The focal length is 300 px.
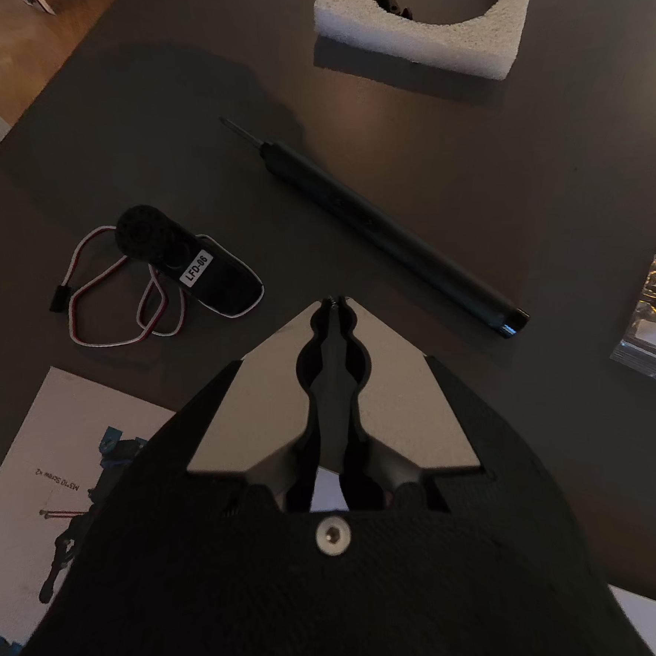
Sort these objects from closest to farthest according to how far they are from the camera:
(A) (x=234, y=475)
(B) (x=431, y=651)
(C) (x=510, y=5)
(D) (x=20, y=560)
(B) (x=431, y=651)
(A) (x=234, y=475)
(D) (x=20, y=560)
(C) (x=510, y=5)

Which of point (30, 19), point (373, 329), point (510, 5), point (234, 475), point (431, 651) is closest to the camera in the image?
point (431, 651)

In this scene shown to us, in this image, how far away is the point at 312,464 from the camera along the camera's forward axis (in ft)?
0.460

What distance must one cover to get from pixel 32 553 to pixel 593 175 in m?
0.337

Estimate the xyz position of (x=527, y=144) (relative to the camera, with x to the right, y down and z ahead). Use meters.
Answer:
(0.113, -0.104, 0.165)

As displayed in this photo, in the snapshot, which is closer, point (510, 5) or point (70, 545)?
point (70, 545)

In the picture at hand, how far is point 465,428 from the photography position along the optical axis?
0.072m

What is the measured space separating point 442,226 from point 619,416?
0.126 meters

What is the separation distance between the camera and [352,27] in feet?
0.556

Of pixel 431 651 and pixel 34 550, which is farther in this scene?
pixel 34 550

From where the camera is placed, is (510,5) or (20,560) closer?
(20,560)

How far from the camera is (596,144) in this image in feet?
0.535

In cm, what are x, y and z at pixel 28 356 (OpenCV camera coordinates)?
(-15.1, 1.4, 15.7)

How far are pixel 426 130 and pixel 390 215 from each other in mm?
57

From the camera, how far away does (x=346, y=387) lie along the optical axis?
14.7 centimetres

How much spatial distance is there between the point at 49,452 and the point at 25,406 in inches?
1.03

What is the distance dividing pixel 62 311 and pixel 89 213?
0.055 m

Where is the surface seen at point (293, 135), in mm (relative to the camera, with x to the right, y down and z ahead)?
(-19, -111, 172)

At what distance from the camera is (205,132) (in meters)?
0.175

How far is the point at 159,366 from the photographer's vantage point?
0.503 feet

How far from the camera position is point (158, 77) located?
0.602ft

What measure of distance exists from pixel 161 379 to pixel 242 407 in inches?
3.70

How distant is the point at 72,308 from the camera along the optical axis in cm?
15.7
